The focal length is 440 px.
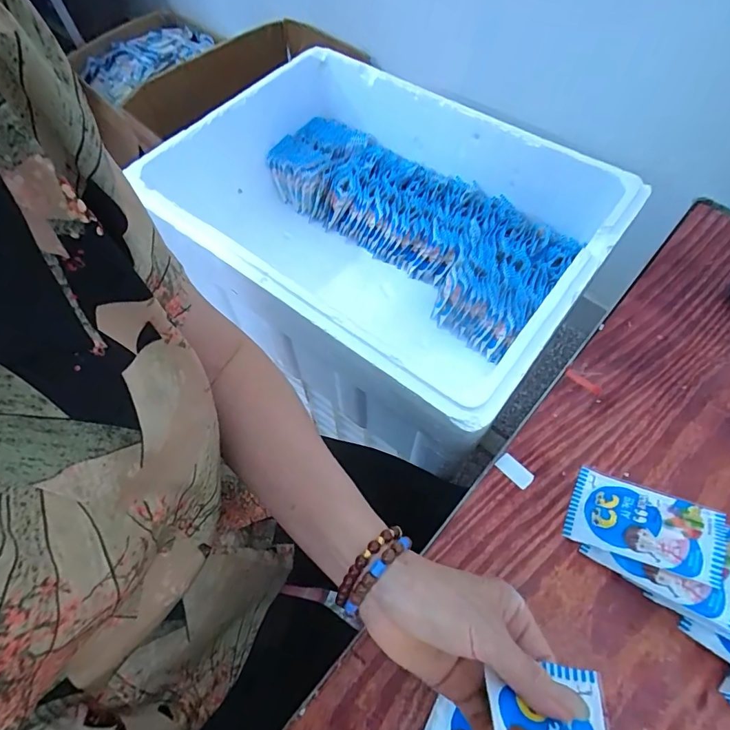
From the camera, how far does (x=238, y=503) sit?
0.423 m

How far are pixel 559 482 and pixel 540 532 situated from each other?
4.9 cm

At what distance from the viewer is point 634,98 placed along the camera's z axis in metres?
0.608

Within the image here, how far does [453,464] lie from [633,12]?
1.529 ft

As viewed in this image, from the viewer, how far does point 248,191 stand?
0.763 m

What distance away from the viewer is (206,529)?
319mm

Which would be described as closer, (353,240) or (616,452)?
(616,452)

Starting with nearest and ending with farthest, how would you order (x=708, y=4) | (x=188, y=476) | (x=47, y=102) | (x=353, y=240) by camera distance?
1. (x=47, y=102)
2. (x=188, y=476)
3. (x=708, y=4)
4. (x=353, y=240)

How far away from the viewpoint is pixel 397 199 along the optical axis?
723 millimetres

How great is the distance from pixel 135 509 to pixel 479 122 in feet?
2.052

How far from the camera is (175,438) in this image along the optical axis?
258 mm

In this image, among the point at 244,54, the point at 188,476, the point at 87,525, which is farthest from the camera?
the point at 244,54

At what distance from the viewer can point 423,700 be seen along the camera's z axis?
33.3 centimetres

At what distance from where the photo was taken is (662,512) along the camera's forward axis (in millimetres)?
369

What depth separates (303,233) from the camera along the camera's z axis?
81.8cm

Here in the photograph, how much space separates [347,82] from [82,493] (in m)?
0.737

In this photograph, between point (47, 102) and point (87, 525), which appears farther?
point (87, 525)

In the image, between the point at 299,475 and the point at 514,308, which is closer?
the point at 299,475

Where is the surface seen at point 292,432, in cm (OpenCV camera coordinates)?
(-5.5, 5.0, 33.1)

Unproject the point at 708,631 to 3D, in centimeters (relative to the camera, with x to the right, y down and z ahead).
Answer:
(24.9, 19.3, 32.8)

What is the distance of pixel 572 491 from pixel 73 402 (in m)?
0.384

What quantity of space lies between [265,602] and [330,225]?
612 mm

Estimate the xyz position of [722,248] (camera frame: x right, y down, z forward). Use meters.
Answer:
(0.414, -0.135, 0.518)
